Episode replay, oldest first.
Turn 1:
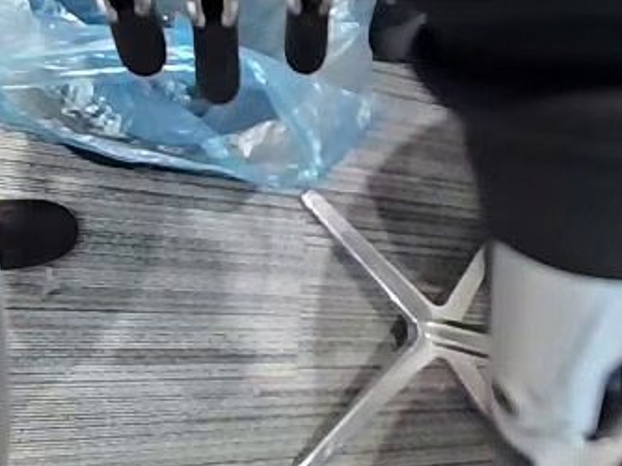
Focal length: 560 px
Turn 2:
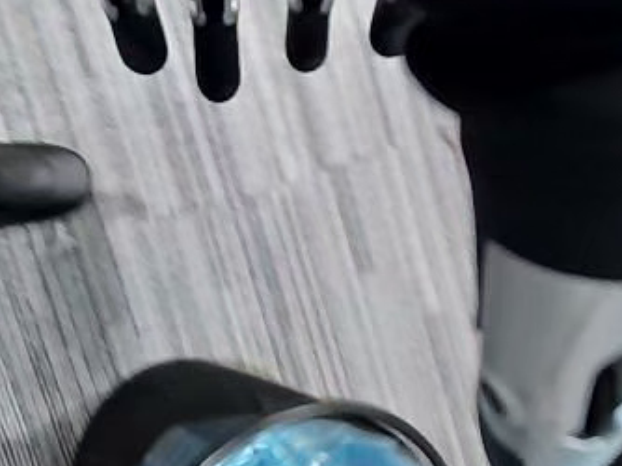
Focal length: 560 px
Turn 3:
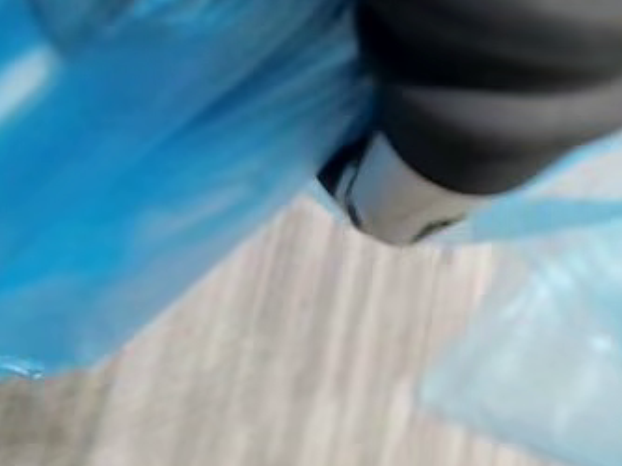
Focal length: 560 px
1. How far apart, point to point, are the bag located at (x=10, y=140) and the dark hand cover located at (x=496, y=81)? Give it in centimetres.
8.8
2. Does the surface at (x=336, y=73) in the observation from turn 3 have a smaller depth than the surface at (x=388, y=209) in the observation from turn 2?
yes
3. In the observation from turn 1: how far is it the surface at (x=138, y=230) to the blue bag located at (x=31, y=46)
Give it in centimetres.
30.9
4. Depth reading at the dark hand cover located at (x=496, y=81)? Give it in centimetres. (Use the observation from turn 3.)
5.8
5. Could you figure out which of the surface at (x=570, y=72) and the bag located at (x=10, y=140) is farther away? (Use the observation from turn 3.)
bag located at (x=10, y=140)
